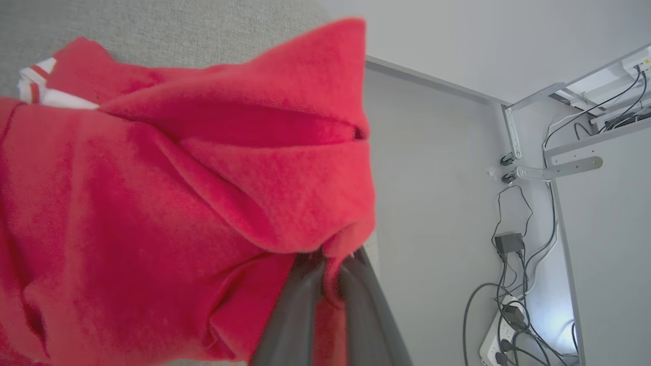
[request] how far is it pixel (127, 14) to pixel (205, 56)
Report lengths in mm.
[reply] 67 mm
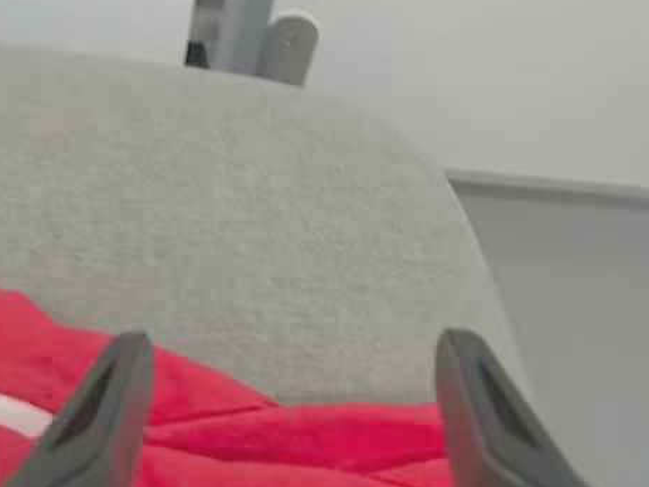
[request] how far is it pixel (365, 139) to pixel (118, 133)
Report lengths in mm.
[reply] 144 mm
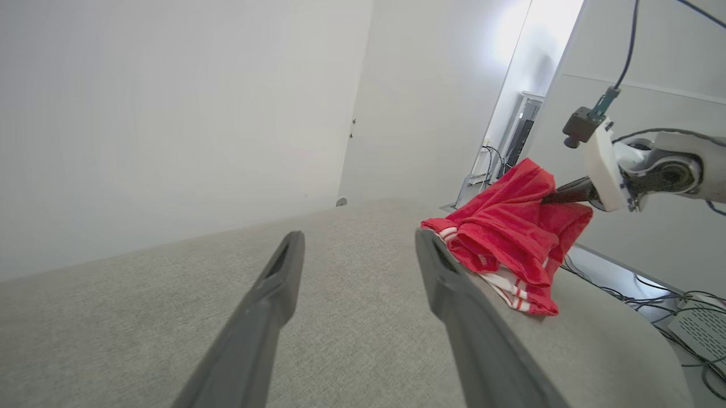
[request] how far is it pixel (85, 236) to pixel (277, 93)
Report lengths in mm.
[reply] 343 mm
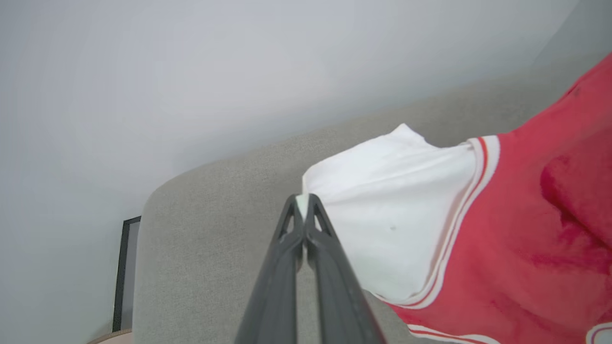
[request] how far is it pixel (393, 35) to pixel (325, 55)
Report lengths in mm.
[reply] 127 mm
